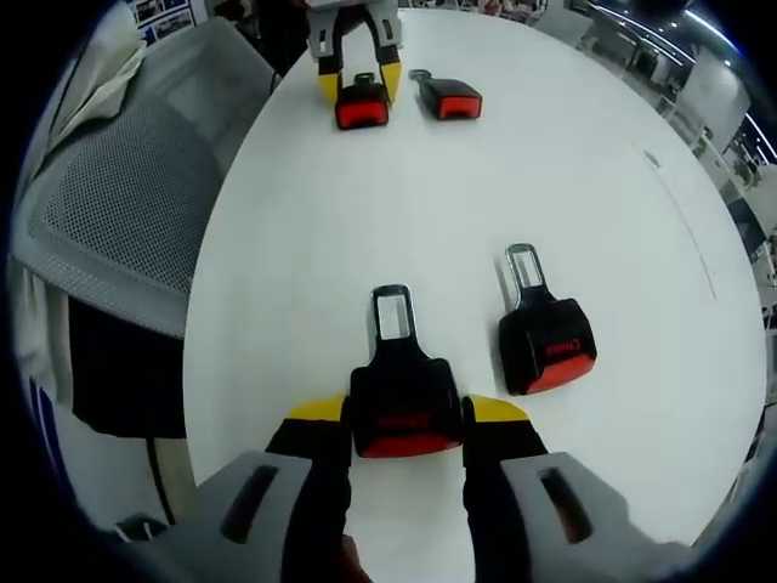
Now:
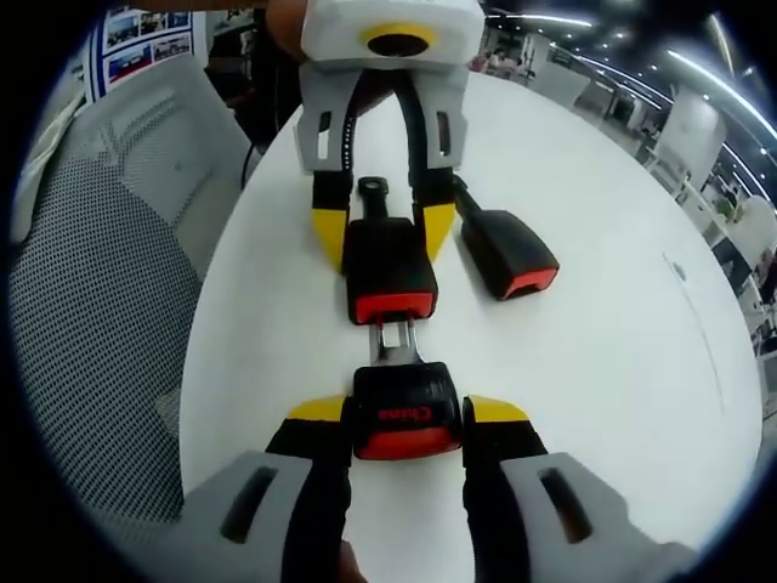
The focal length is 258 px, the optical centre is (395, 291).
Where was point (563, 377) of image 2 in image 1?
[492, 163]
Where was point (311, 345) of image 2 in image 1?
[313, 145]
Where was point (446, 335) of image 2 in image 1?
[398, 135]
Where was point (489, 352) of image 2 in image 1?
[428, 143]
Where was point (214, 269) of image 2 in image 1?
[252, 130]
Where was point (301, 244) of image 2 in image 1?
[312, 109]
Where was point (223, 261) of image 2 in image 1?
[259, 126]
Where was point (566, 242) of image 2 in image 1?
[513, 106]
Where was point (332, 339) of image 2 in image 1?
[326, 141]
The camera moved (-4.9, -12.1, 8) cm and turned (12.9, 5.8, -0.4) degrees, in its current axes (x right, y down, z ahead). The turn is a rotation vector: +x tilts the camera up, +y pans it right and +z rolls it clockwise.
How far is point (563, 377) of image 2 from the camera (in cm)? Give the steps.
In image 1: (492, 163)
Lens distortion: too large to triangulate
Depth by eye ≈ 13.9 cm
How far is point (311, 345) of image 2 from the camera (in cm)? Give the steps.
In image 1: (313, 145)
Lens distortion: too large to triangulate
Depth by eye ≈ 14.2 cm
